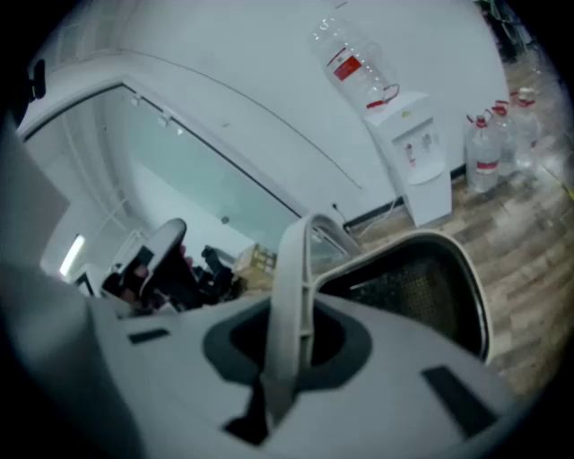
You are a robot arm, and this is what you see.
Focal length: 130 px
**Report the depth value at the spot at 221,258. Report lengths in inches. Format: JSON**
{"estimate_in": 114.8}

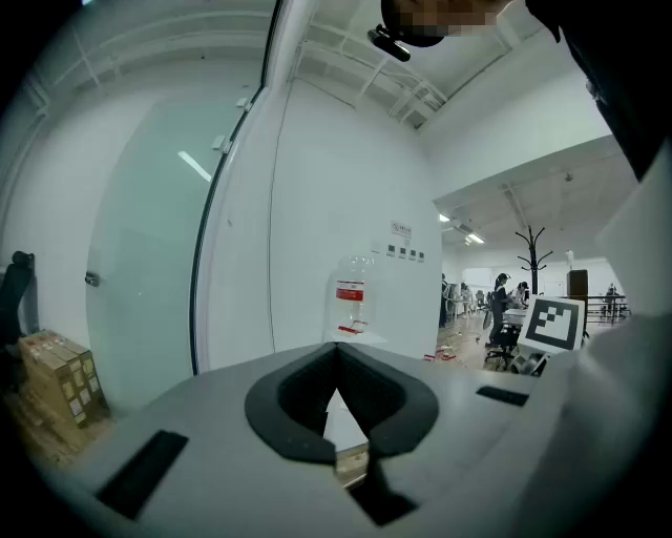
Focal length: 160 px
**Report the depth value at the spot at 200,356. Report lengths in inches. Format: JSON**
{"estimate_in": 18.8}

